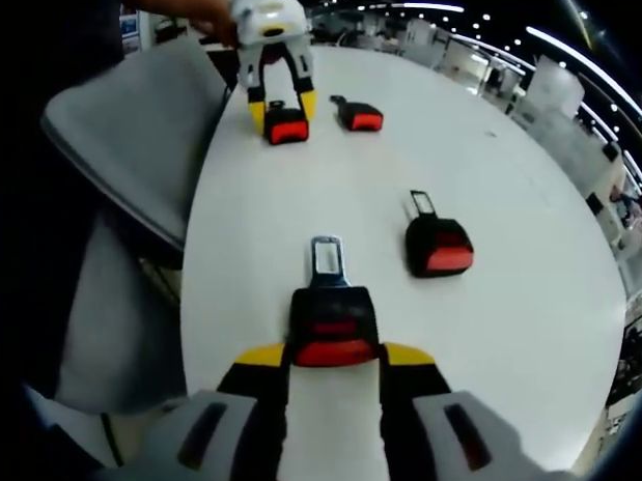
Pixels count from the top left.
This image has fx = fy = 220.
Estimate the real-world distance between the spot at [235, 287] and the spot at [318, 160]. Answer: 6.4in
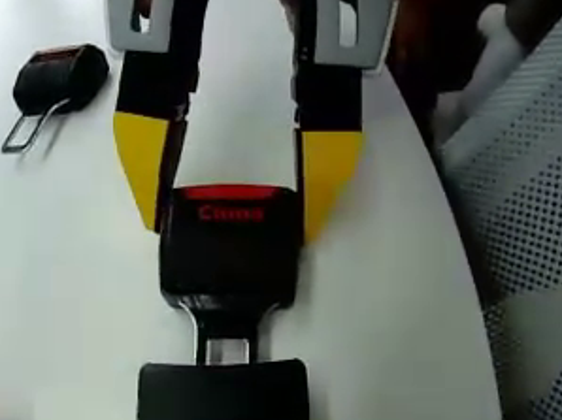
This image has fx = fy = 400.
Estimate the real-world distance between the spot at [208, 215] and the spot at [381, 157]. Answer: 4.0in
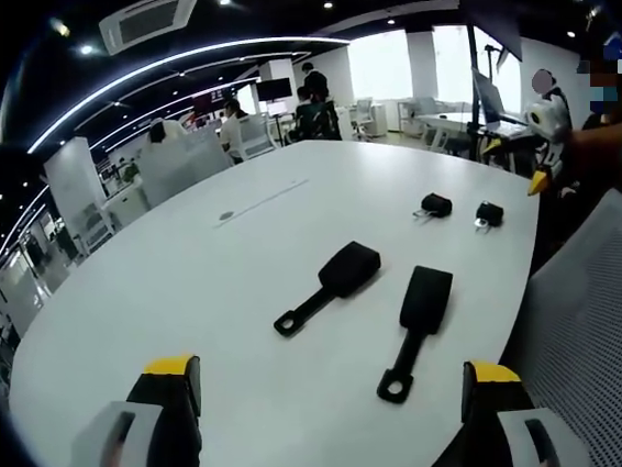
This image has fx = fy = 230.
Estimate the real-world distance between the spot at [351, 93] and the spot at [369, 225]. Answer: 210.3in
